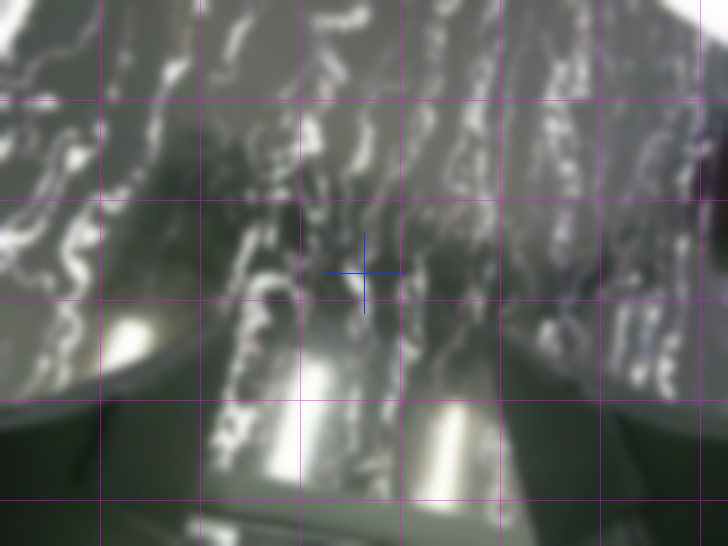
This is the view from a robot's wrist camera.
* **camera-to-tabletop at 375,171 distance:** 42.4 centimeters
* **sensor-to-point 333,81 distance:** 42.4 centimeters
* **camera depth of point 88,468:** 7.1 centimeters
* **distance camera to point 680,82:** 60.2 centimeters
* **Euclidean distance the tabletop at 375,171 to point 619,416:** 37.1 centimeters
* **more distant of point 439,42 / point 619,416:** Point 439,42
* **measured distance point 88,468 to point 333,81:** 41.6 centimeters
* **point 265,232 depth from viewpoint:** 38.0 centimeters
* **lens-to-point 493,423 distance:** 42.4 centimeters
